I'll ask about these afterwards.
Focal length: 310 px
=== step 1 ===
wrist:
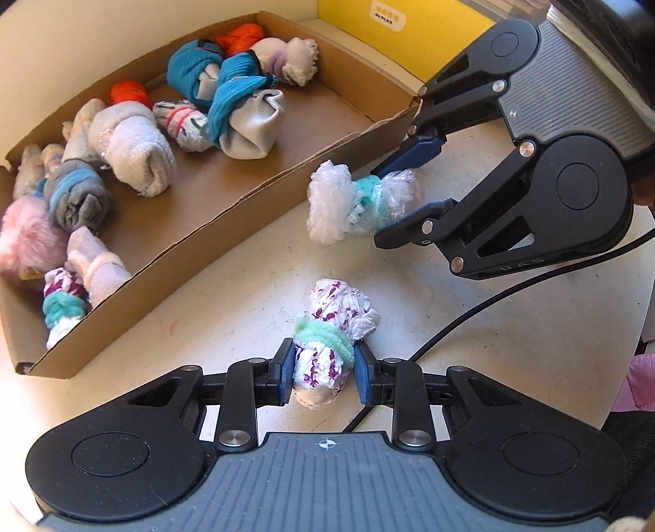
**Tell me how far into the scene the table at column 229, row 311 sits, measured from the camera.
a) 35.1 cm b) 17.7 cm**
b

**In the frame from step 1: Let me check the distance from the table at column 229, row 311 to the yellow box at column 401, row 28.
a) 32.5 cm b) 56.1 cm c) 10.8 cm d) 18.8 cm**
a

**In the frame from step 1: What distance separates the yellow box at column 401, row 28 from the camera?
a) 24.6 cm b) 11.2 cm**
a

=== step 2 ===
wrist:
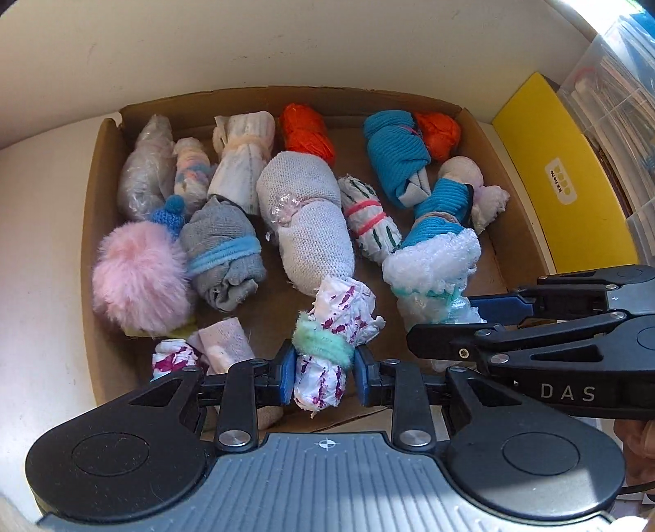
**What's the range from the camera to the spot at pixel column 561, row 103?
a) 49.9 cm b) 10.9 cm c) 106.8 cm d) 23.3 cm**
d

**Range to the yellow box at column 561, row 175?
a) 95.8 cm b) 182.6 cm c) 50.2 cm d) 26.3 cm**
d

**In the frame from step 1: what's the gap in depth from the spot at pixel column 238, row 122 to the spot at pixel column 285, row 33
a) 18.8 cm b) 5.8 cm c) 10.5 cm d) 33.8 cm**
b

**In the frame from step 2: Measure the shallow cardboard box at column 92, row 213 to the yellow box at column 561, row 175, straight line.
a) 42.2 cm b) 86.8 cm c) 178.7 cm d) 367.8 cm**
a

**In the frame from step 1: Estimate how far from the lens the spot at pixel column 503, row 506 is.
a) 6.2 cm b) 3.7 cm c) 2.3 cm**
b

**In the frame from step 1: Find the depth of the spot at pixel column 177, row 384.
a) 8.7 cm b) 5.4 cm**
a

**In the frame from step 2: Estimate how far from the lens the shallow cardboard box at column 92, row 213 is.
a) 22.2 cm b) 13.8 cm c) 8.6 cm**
b

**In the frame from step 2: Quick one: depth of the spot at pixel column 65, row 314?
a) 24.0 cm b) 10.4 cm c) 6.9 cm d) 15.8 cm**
d

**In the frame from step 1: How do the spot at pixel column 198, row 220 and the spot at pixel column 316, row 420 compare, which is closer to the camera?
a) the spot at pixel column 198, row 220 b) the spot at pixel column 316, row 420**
b

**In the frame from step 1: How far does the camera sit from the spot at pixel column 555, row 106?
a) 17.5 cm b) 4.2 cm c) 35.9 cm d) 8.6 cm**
d

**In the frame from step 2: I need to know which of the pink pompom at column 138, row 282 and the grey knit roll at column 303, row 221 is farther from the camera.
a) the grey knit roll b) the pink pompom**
a

